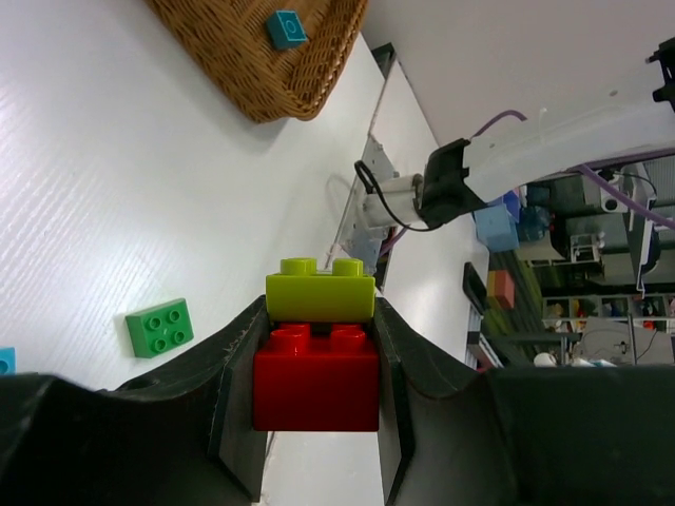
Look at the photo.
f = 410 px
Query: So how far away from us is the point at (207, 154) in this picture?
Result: 36.7 cm or so.
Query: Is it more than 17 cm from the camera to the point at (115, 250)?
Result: yes
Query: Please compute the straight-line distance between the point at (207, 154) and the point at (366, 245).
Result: Roughly 26.9 cm in a straight line.
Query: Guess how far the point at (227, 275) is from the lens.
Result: Roughly 37.4 cm from the viewpoint.
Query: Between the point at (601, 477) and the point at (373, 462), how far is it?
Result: The distance is about 57.4 cm.
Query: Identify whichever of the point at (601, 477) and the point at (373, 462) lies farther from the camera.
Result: That would be the point at (373, 462).
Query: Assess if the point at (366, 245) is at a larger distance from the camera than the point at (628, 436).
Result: yes
